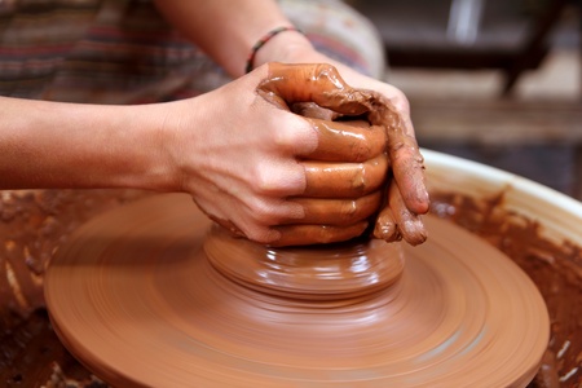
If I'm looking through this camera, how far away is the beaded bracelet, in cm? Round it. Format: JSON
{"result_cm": 91}
